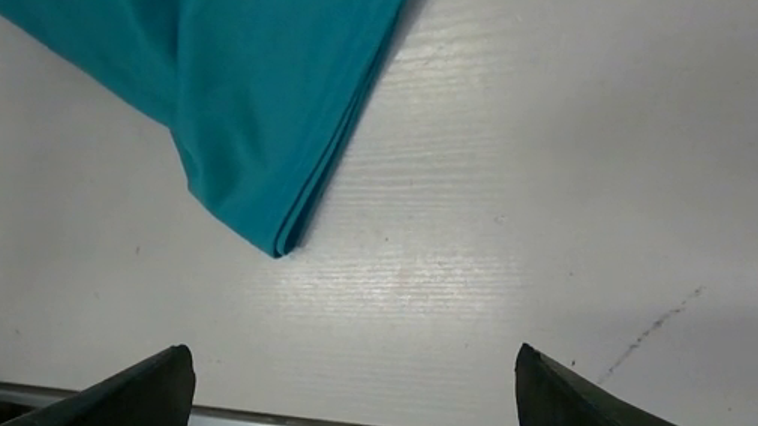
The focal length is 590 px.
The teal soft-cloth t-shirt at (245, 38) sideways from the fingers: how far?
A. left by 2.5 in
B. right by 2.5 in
A

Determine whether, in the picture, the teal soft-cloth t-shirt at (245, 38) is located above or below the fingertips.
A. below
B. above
B

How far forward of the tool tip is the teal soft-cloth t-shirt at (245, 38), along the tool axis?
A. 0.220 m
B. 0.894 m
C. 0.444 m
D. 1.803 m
A

